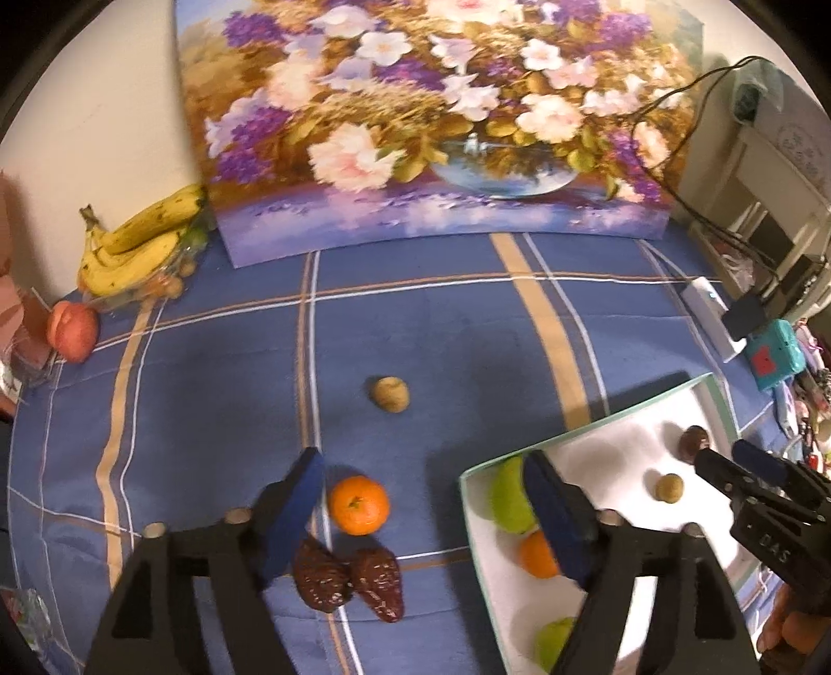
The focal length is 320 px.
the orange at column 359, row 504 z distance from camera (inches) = 6.9
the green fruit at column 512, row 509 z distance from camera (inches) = 6.7
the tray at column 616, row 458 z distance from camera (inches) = 8.5
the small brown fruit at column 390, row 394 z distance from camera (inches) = 8.6
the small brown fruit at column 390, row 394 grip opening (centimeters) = 2.6
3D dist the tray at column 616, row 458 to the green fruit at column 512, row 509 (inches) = 4.5
